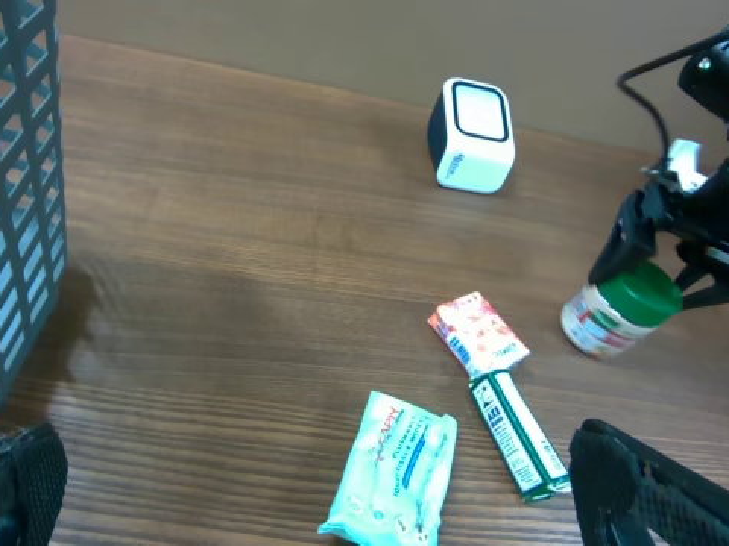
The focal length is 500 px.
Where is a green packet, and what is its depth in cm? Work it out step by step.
Position in the image: (539, 475)
Edges: (498, 447), (539, 427)
Span in pixels = √((539 - 498)² + (447 - 427)²) = 46 px
True span ≈ 3.4 cm
Depth = focal length × true span / span in pixels = 500 × 3.4 / 46 = 37.0 cm
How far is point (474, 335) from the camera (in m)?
0.427
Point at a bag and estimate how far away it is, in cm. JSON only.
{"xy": [385, 513], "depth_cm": 30.7}
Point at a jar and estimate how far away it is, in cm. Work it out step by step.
Position in the image: (617, 310)
Edges: (601, 283), (641, 337)
Span in pixels = √((641 - 601)² + (337 - 283)²) = 67 px
True span ≈ 5.8 cm
Depth = focal length × true span / span in pixels = 500 × 5.8 / 67 = 43.3 cm
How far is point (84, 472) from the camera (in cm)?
31.3
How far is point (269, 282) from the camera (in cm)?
45.0
